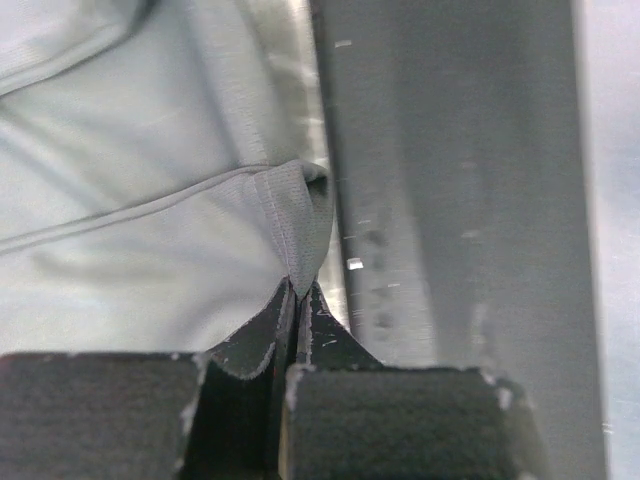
Question: Tell me how far into the scene the surface at x=550, y=303 sits, measured from the camera. No need to be exact.
Answer: 0.19 m

Question: Tell me how far into the scene the surface at x=292, y=143 sits, measured from the camera. No need to be exact.
Answer: 0.19 m

Question: Tell me how far into the scene the surface at x=188, y=330 sits, measured from the camera. No need to be exact.
Answer: 0.19 m

Question: Tell me how far into the scene the surface at x=247, y=436 sits, measured from the camera. No need to be exact.
Answer: 0.06 m

Question: Tell me how far into the scene the surface at x=108, y=216 sits, measured from the camera. No need to be exact.
Answer: 0.20 m

